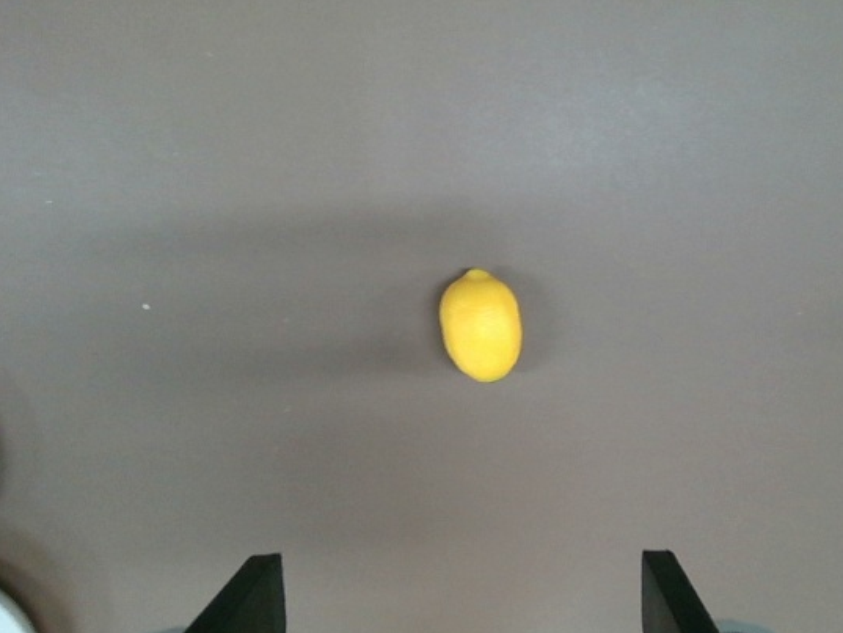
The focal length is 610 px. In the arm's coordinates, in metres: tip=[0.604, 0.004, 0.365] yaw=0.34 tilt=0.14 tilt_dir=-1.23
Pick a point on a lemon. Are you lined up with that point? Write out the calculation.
Lemon: pixel (479, 311)
Spot straight below the gripper: (484, 318)
Error right in the picture ~ -0.003 m
Error up in the picture ~ 0.005 m
Picture right, in the arm's axes = (cos(yaw), sin(yaw)) = (cos(0.34), sin(0.34)) = (0.943, 0.333)
Picture up, in the arm's axes = (-sin(yaw), cos(yaw)) = (-0.333, 0.943)
Move = error right * picture right + error up * picture up = -0.003 * (0.943, 0.333) + 0.005 * (-0.333, 0.943) = (-0.004, 0.004) m
Target = tip + move = (0.604, 0.004) + (-0.004, 0.004) = (0.600, 0.008) m
Length of the move = sqrt((-0.004)**2 + 0.004**2) = 0.006 m
Lined up (within 0.02 m)? 0.006 < 0.02, so yes
